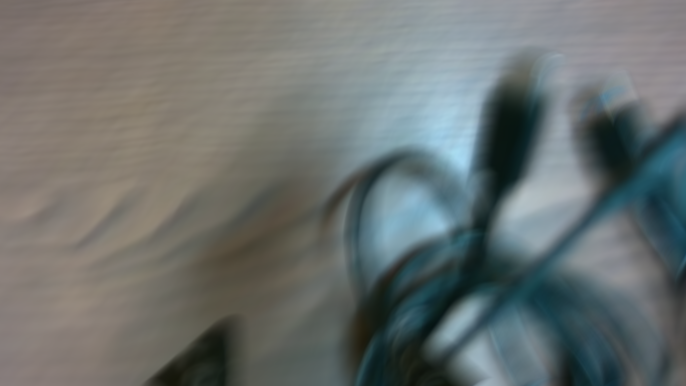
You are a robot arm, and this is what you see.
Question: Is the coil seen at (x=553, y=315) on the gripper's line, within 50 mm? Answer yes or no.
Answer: No

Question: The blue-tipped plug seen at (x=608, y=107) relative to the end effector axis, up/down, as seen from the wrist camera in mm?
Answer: About 43 mm up.

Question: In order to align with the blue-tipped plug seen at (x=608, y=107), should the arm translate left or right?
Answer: Right, no doubt.

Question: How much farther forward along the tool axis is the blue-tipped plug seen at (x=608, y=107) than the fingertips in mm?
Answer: 85 mm forward.

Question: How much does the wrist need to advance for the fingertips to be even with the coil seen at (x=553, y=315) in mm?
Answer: About 46 mm, forward only.

